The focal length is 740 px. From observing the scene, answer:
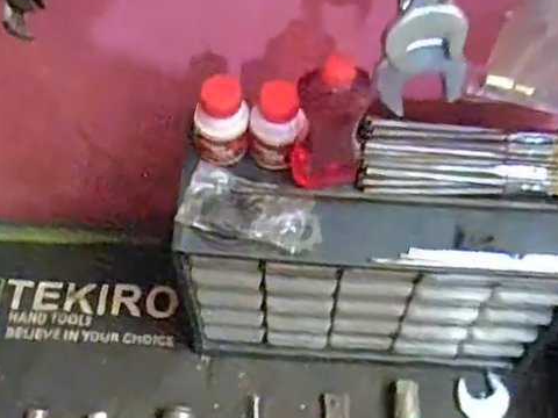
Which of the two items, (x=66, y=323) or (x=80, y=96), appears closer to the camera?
(x=80, y=96)

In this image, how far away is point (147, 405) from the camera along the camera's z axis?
0.654 m

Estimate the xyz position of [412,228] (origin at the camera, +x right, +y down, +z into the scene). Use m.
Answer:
(0.096, 0.014, 0.544)

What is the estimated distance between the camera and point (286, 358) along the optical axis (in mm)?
685

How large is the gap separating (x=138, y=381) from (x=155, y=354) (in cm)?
2.8

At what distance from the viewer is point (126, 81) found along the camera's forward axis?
22.54 inches

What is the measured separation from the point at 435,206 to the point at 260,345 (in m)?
0.228

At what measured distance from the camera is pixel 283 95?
0.511 m

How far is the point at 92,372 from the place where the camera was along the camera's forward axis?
0.666 meters

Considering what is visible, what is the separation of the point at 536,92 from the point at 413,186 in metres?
0.117

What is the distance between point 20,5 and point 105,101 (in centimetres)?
17.3

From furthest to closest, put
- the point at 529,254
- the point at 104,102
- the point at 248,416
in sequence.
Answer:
the point at 248,416, the point at 104,102, the point at 529,254

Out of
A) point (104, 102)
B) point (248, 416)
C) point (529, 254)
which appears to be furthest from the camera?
point (248, 416)

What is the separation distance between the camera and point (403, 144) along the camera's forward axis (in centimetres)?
54.8

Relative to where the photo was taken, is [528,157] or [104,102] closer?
[528,157]

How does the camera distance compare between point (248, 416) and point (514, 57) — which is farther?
point (248, 416)

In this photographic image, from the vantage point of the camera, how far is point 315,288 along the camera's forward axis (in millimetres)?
567

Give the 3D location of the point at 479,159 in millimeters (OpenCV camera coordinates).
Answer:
(143, -36, 541)

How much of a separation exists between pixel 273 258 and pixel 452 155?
15.0 centimetres

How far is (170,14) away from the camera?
52.4cm

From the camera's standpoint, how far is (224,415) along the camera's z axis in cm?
65.8

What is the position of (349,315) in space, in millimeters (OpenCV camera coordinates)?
(57, 87, 615)
